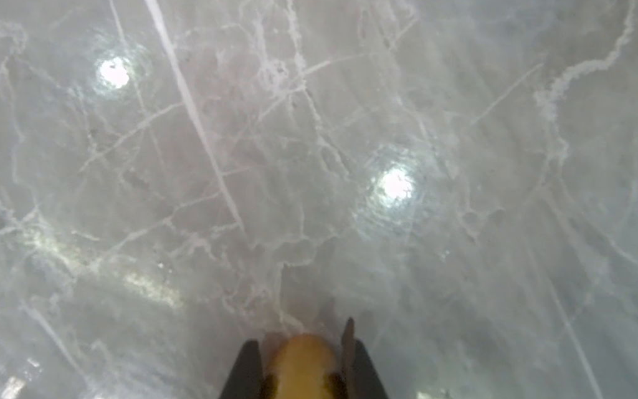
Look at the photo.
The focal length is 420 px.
Seen from the camera, pixel (x=321, y=335) lies at a depth of 109 mm.
Pixel (x=625, y=182) lies at roughly 110 mm from the camera.
The distance from the camera to pixel (x=372, y=201) comes out to 107 mm.
From where the picture was taken, pixel (x=478, y=150) is about 107 mm away.
